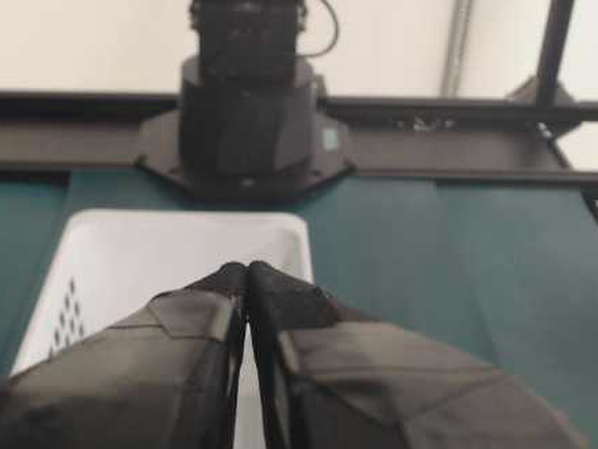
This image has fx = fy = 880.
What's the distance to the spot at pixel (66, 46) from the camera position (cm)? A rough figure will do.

Close to 108 centimeters.

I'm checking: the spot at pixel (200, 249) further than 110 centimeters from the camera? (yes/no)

No.

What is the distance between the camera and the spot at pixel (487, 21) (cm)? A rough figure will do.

That's 110 centimeters.

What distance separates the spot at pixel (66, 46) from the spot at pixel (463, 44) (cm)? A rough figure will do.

Around 50 centimeters.

